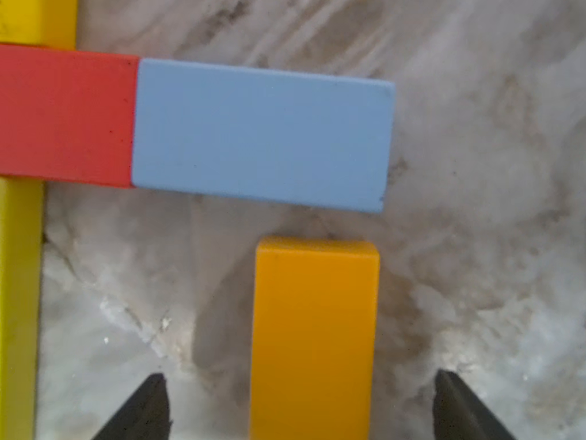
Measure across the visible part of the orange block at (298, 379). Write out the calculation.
Physical size ≈ 2.9 cm
Opposite edges: (251, 378), (371, 382)
Apparent size = √((371 - 251)² + (382 - 378)²) = 120 px
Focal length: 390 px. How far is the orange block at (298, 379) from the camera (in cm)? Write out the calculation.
Depth = focal length · physical size / apparent size = 390 · 2.9 / 120 = 9.4 cm
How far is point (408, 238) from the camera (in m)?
0.104
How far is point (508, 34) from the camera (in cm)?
9.9
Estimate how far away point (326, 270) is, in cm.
9.0
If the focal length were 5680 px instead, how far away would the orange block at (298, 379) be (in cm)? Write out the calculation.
Depth = focal length · physical size / apparent size = 5680 · 2.9 / 120 = 137.3 cm
